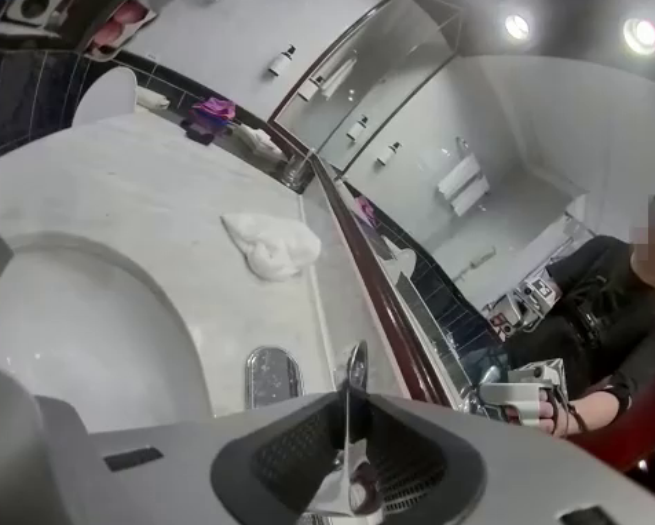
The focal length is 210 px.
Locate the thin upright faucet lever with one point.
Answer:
(355, 376)

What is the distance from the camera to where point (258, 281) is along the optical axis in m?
0.31

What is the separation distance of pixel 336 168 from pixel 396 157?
416 millimetres

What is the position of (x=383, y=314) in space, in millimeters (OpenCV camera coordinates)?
(65, 61, 232)

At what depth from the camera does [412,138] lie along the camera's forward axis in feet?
3.79

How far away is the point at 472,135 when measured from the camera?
3.747ft

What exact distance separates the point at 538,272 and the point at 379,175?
1.68 meters

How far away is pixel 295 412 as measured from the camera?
7.5 centimetres

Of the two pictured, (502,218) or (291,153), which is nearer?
(291,153)

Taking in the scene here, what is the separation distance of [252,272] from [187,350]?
0.513 feet

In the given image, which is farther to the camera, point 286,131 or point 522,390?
point 286,131

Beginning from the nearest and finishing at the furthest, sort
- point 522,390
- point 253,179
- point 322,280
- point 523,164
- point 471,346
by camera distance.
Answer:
point 522,390 → point 322,280 → point 253,179 → point 523,164 → point 471,346

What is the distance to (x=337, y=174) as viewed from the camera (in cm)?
121.1

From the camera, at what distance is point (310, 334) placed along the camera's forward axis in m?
0.29

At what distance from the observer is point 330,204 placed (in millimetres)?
500

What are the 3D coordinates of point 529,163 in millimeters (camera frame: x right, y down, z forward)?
(1645, -901, 1204)

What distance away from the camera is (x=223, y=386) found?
17.0cm

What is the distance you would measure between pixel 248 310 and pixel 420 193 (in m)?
1.48
